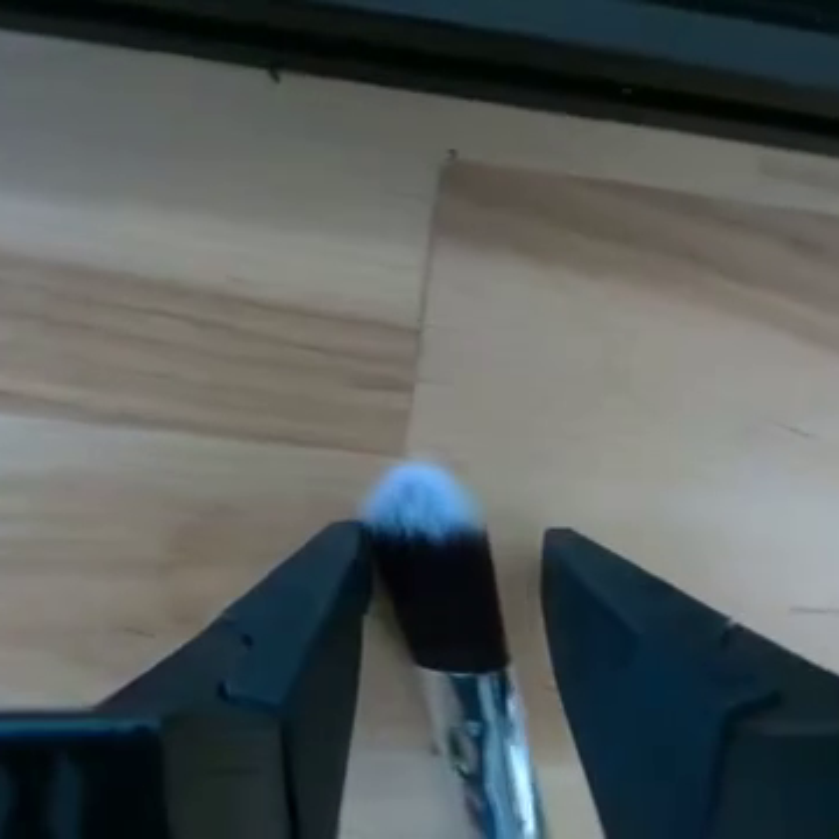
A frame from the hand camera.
Relative to where the jaws point in the wrist view, the makeup brush at x=418, y=513 is 0.5 in up.
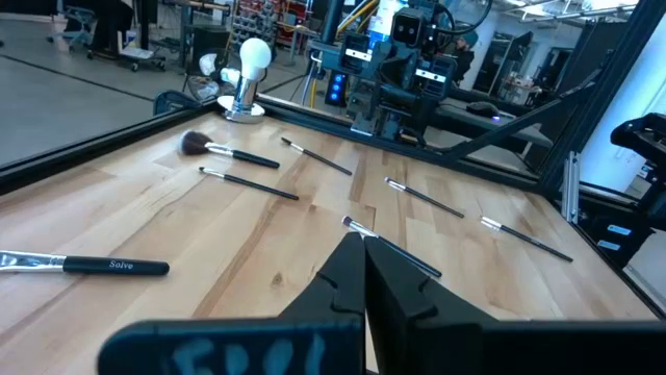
Relative to where the jaws point in the wrist view, the silver ferrule at x=17, y=261 is 2.5 in down.
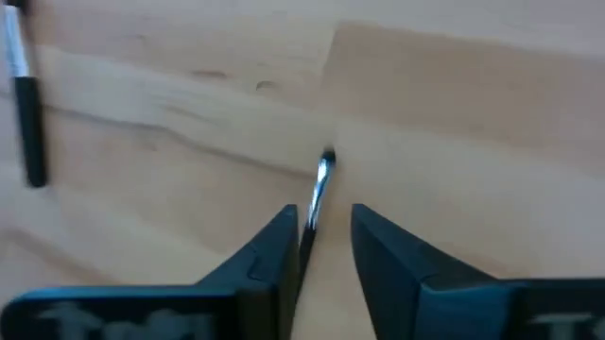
Relative to where the jaws point in the wrist view, the dark handle at x=25, y=84 is 1.4 in up.
